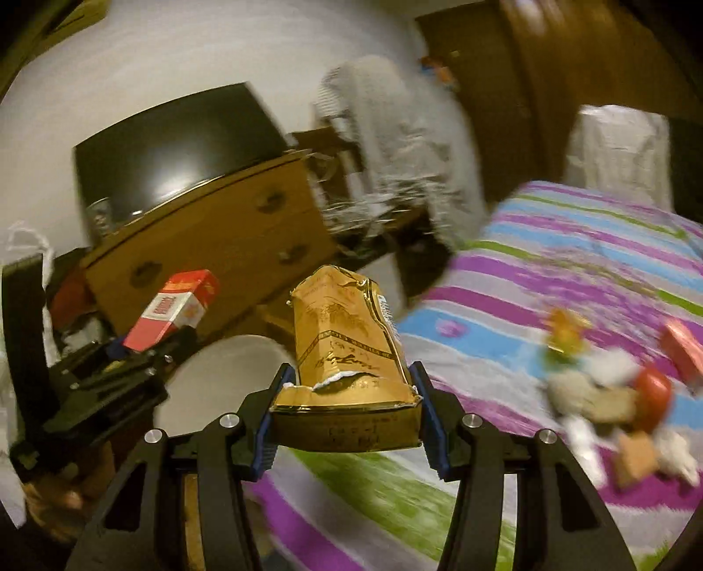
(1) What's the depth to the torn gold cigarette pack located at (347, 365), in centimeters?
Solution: about 9.8 cm
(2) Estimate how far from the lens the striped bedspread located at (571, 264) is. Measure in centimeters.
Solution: about 40.1 cm
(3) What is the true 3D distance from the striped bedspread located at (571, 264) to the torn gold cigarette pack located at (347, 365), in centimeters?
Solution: about 54.5 cm
